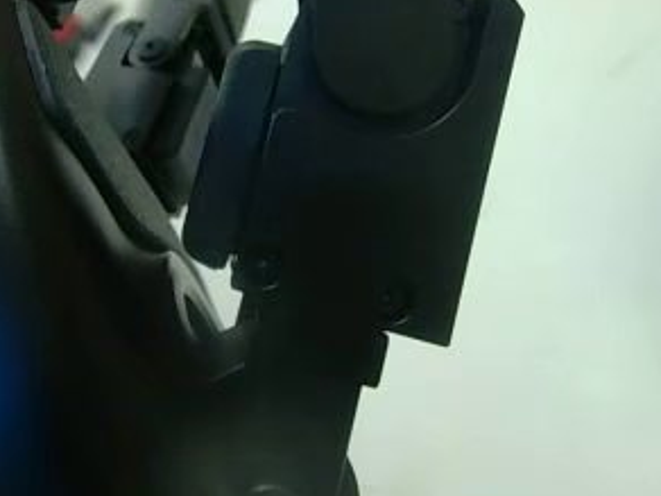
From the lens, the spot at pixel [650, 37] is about 23.9 cm away.
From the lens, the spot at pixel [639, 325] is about 19.7 cm away.
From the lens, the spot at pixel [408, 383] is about 25.6 cm away.
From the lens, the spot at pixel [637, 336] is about 19.6 cm away.
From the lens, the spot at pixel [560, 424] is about 20.2 cm away.
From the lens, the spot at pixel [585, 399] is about 19.9 cm away.
